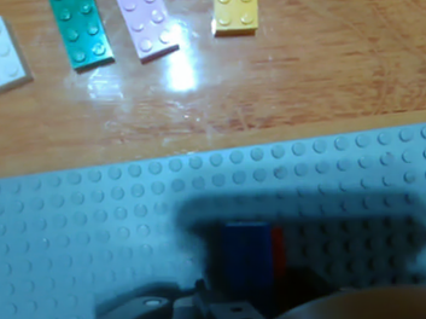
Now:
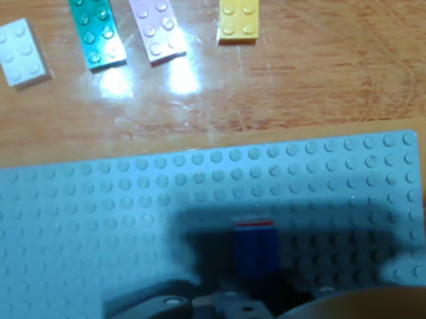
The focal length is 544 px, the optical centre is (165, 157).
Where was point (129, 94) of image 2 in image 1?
[119, 95]
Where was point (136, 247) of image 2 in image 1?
[133, 261]
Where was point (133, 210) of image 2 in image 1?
[127, 221]
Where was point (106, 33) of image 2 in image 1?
[91, 29]
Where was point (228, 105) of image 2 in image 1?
[227, 103]
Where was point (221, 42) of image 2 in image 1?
[217, 34]
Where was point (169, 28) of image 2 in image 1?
[159, 21]
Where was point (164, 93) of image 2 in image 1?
[157, 92]
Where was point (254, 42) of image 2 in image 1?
[253, 33]
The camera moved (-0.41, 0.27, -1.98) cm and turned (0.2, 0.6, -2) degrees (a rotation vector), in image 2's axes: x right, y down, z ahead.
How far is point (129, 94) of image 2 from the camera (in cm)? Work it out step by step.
Same point in image 1: (119, 95)
Lens distortion: small
Without the rotation = (119, 95) rotated by (-0.2, -0.6, 2) degrees = (115, 95)
Shift in x = 115 - 129 = -14 px
Pixels from centre = 115 - 165 = -50 px
Depth = (focal length × move right - pixels from centre × move ahead) / shift = (544 × (-0.41) - (-50) × (-1.98)) / (-14) = (-223.04 - 99) / (-14) = -322.04 / (-14) = 23.0 cm
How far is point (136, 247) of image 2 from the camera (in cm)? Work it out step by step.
Same point in image 1: (133, 261)
Lens distortion: small
Without the rotation = (133, 261) rotated by (-0.2, -0.6, 2) degrees = (124, 262)
Shift in y = 262 - 247 = 15 px
Pixels from centre = 262 - 157 = 105 px
Depth = (focal length × move down - pixels from centre × move ahead) / shift = (544 × 0.27 - 105 × (-1.98)) / 15 = (146.88 - (-207.9)) / 15 = 354.78 / 15 = 23.7 cm
